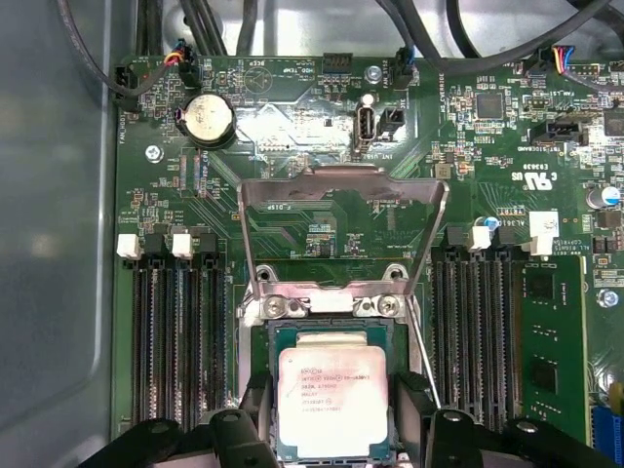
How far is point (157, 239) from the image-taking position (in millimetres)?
145

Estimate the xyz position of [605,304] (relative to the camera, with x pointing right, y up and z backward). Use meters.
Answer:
(0.128, -0.029, -0.165)

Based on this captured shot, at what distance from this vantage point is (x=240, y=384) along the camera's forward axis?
15.9 cm

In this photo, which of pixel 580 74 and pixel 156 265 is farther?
pixel 580 74

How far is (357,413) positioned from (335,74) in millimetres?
142

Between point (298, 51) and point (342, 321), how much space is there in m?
0.127

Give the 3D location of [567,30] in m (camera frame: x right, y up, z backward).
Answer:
(0.108, 0.087, -0.161)

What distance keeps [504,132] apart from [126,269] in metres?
0.172

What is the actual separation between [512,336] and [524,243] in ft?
0.129

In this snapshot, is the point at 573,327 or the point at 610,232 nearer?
the point at 573,327

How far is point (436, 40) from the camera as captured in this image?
18.5 cm

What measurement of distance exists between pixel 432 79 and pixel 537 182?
0.213 ft

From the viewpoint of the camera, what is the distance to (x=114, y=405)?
15.5 cm

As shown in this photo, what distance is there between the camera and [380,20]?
18.5 cm

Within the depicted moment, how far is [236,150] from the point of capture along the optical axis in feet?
0.542

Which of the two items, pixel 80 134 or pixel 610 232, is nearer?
pixel 80 134

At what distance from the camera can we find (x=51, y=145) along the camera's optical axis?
0.124 m

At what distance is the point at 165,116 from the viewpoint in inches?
6.51

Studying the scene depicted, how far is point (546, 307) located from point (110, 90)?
0.637 feet

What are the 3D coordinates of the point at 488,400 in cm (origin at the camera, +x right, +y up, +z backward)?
(7.4, -6.7, -15.8)

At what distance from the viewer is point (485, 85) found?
0.562 feet
